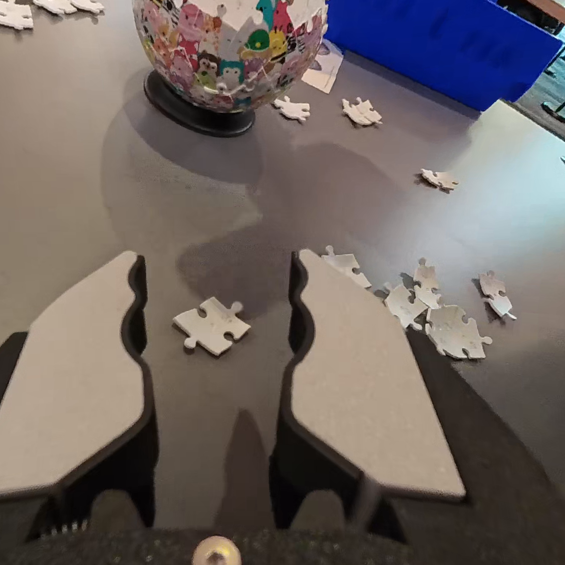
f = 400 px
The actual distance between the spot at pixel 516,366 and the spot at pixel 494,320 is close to 0.035 m.
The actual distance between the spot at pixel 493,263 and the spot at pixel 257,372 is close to 0.253 m.
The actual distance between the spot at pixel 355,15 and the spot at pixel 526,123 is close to 0.320 m.
